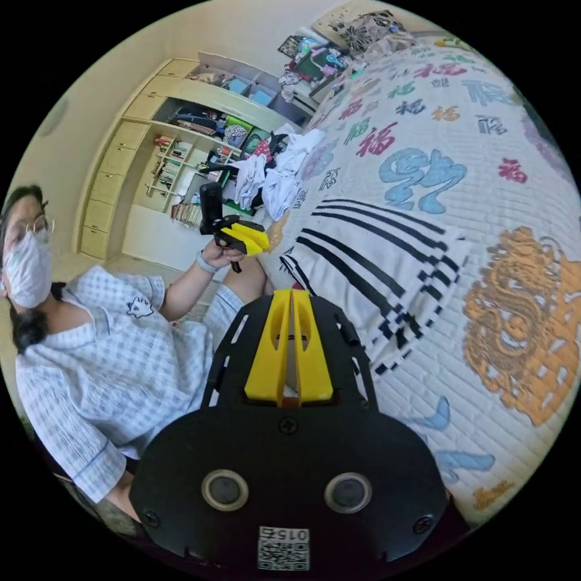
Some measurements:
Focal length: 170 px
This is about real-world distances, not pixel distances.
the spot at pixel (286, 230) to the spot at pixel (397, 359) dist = 18 in.
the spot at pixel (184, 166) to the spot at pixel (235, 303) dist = 106 in.
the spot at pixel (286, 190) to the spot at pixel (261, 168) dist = 9 in.
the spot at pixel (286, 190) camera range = 21 in.
